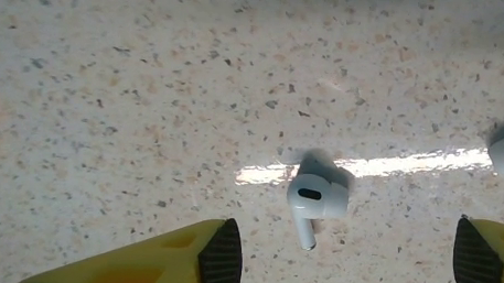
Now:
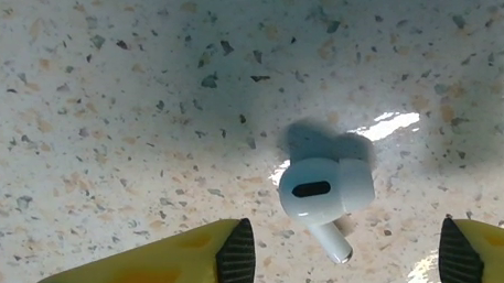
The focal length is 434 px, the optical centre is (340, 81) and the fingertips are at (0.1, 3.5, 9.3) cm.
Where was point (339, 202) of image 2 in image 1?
[322, 207]
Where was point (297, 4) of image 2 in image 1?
[344, 81]
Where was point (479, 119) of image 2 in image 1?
[426, 189]
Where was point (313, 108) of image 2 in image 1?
[328, 144]
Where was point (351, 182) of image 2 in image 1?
[334, 198]
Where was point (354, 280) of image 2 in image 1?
[306, 266]
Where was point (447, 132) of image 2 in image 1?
[404, 190]
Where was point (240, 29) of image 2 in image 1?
[305, 81]
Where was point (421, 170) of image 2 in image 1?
[380, 208]
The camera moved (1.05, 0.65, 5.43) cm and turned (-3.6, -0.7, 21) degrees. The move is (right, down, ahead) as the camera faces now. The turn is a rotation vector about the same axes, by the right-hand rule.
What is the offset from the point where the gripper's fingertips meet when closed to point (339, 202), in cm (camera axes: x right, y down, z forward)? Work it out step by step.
Match in image 1: (322, 207)
Lens distortion: small
With the camera's turn undone = (322, 207) rotated by (3.6, 0.7, -21) degrees = (368, 176)
Shift in x = 368 - 339 = 29 px
Pixels from centre = 368 - 340 = 28 px
Depth = (focal length * move right - pixels from centre * move ahead) / shift = (434 * 1.05 - 28 * 5.43) / 29 = (455.7 - 152.04) / 29 = 303.66 / 29 = 10.5 cm
Right of the camera = (x - centre x) * depth / focal length = (339 - 340) * 10.5 / 434 = 0.0 cm
Down from the camera = (y - centre y) * depth / focal length = (202 - 81) * 10.5 / 434 = 2.9 cm
From the fingertips = (right, down, depth) - fingertips = (0.0, 2.9, 10.5) - (0.1, 3.5, 9.3) = (-0.1, -0.6, 1.2) cm
Is that point where the fingertips would close? maybe
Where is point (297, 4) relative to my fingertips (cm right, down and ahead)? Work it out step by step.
Match in image 1: (344, 81)
Lens distortion: small
With the camera's turn undone = (344, 81) rotated by (3.6, 0.7, -21) degrees = (344, 52)
Shift in y = 52 - 4 = 48 px
Pixels from centre = 52 - 81 = -29 px
Depth = (focal length * move down - pixels from centre * move ahead) / shift = (434 * 0.65 - (-29) * 5.43) / 48 = (282.1 - (-157.47)) / 48 = 439.57 / 48 = 9.2 cm
Right of the camera = (x - centre x) * depth / focal length = (297 - 340) * 9.2 / 434 = -0.9 cm
Down from the camera = (y - centre y) * depth / focal length = (4 - 81) * 9.2 / 434 = -1.6 cm
From the fingertips = (right, down, depth) - fingertips = (-0.9, -1.6, 9.2) - (0.1, 3.5, 9.3) = (-1.0, -5.1, -0.1) cm
Is that point where the fingertips would close? no
